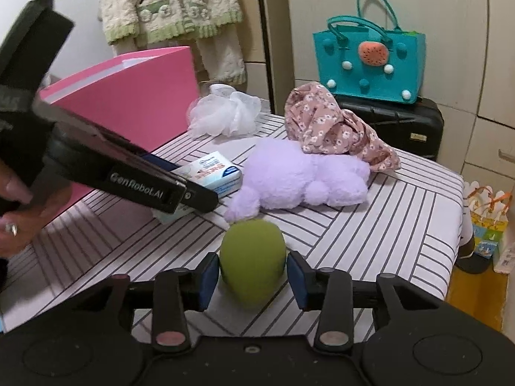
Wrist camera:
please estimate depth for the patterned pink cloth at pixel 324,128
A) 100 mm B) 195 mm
B)
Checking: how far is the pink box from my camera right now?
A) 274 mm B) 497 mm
A)
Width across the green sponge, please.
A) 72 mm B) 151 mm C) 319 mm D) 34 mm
D)
